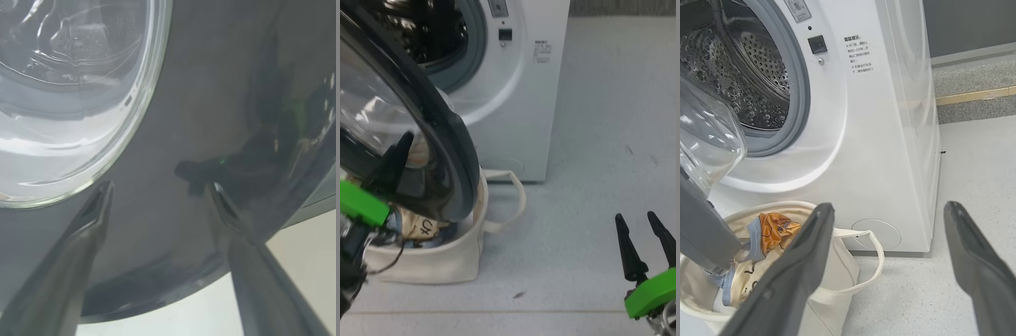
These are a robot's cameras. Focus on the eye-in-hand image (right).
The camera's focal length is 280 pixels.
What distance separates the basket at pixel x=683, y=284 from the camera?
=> Roughly 54 centimeters.
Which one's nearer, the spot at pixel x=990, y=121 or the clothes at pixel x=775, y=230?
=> The clothes at pixel x=775, y=230.
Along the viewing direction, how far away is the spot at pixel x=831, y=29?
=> Roughly 38 centimeters.
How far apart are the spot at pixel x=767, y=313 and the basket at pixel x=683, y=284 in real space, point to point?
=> Roughly 57 centimeters.
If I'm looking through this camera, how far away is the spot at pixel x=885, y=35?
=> Roughly 36 centimeters.
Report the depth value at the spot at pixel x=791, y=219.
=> Roughly 60 centimeters.
